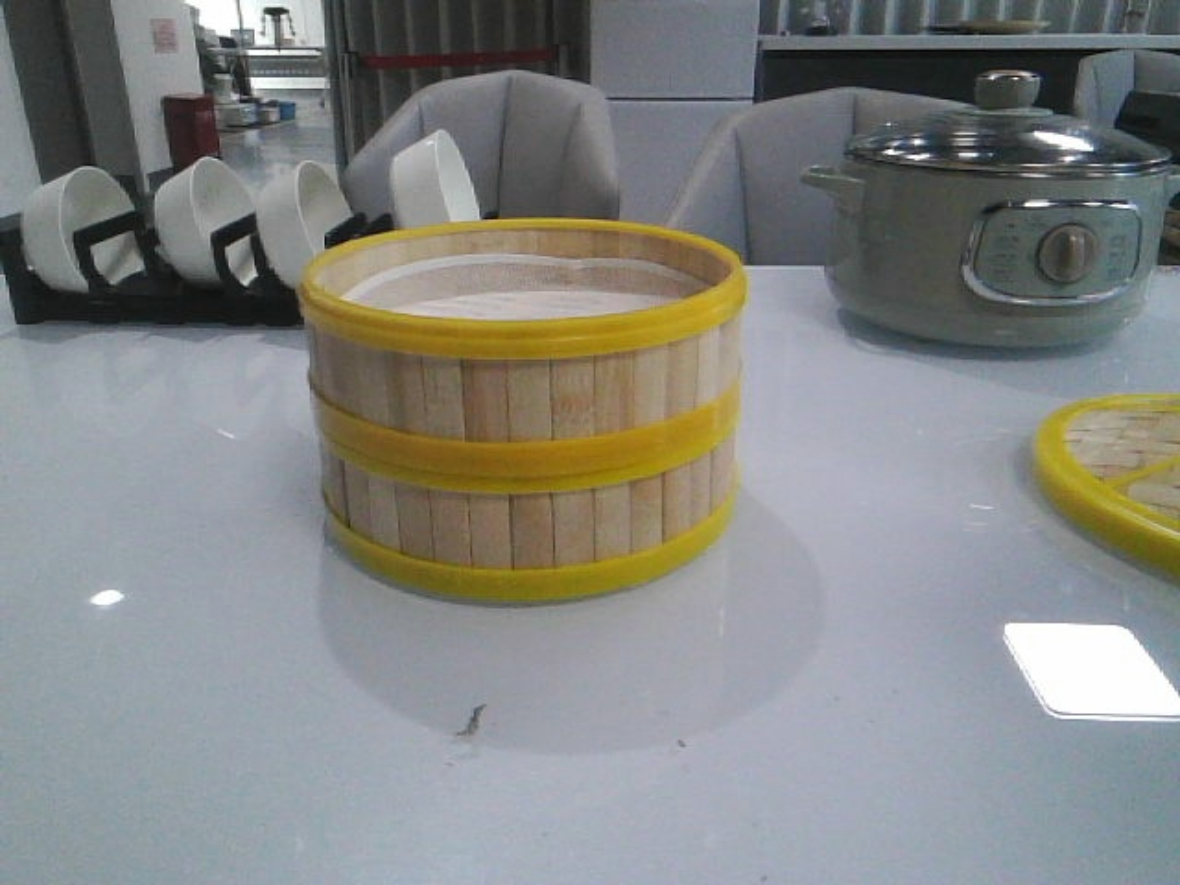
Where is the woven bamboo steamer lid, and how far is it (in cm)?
(1109, 467), 46.8 cm
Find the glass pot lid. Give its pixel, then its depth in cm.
(1007, 126), 69.7 cm
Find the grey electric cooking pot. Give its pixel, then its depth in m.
(928, 257), 0.665 m
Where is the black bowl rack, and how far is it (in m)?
(122, 275), 0.848 m
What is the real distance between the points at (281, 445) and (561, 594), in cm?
24.8
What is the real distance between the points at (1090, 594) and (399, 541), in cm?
31.2
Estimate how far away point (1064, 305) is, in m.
0.64
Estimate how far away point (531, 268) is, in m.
0.56
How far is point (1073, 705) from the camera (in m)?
0.34
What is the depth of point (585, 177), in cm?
145.5
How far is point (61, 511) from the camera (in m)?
0.48
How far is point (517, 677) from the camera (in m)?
0.36
